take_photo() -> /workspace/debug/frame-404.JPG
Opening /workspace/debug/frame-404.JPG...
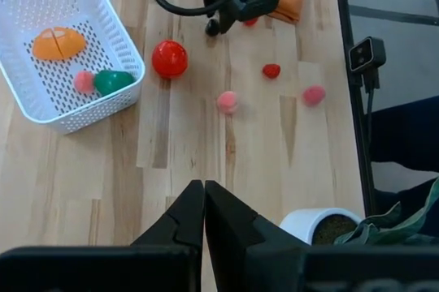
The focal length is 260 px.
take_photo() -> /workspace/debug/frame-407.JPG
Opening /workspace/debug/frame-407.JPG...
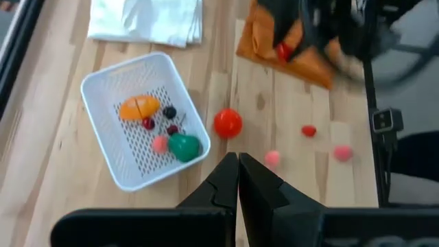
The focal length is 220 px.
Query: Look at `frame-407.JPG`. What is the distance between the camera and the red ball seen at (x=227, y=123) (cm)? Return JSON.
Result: {"estimate_cm": 40.6}
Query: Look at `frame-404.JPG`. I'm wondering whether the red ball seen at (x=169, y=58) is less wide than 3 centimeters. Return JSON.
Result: {"estimate": false}
